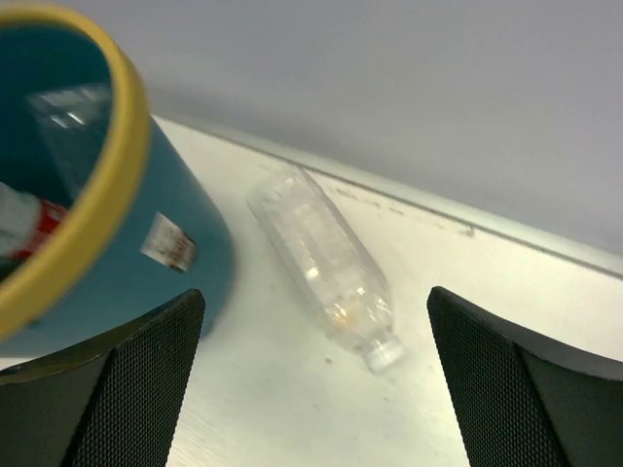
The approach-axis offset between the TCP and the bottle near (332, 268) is 5 inches.
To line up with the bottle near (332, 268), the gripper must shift right.
